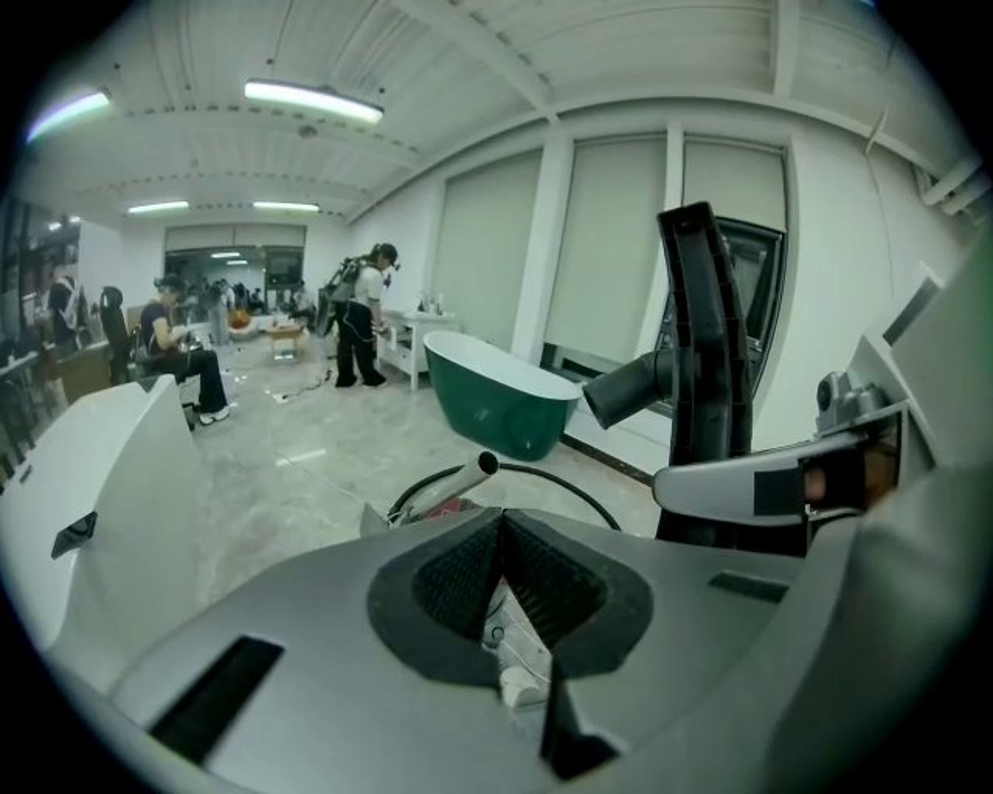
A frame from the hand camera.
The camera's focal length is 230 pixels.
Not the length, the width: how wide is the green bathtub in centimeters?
102 cm
